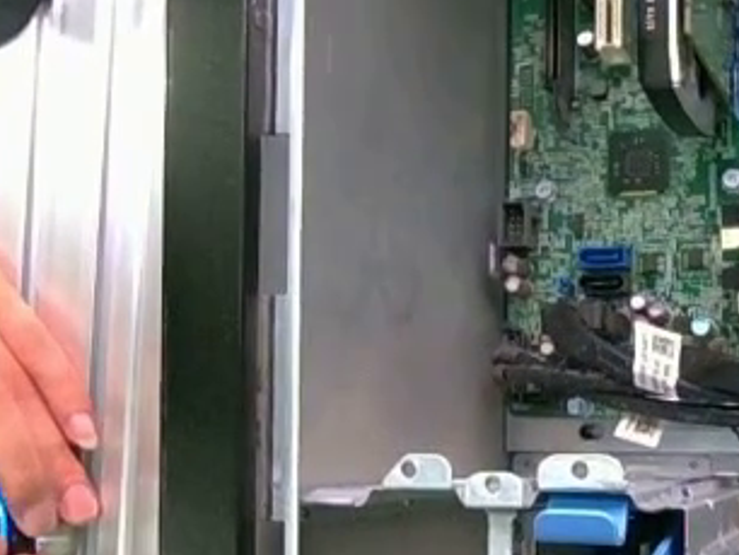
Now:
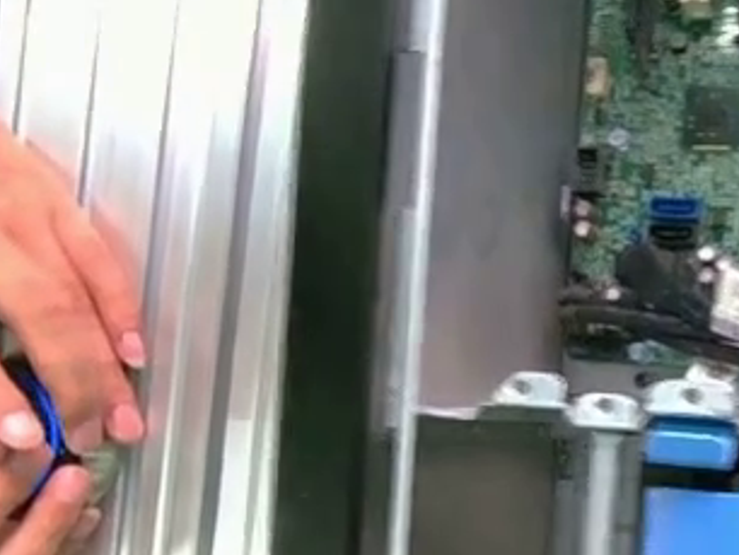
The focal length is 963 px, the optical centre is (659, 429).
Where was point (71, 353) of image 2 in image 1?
[14, 440]
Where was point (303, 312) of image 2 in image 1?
[179, 408]
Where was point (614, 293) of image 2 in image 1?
[548, 348]
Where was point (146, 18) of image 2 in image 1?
[78, 99]
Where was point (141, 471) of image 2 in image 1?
[97, 552]
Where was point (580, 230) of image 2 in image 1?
[511, 286]
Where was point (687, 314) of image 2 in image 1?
[608, 370]
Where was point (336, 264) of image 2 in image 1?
[209, 357]
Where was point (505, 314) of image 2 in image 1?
[430, 380]
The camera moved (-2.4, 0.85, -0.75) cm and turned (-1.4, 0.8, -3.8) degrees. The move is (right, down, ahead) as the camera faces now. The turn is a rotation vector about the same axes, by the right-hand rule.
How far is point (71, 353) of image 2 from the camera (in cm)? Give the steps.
Match in image 1: (14, 440)
Lens distortion: too large to triangulate
Depth by eye ~ 37.4 cm
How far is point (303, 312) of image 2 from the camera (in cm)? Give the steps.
Match in image 1: (179, 408)
Lens distortion: small
Corrected for the turn = (179, 408) rotated by (1.4, -0.8, 3.8) degrees = (165, 352)
Disparity in x = 165 - 303 = -138 px
Pixels from centre = 165 - 659 = -494 px
Depth = (focal length * move right - pixels from centre * move ahead) / disparity = (963 * (-2.4) - (-494) * (-0.75)) / (-138) = (-2311.2 - 370.5) / (-138) = -2681.7 / (-138) = 19.4 cm
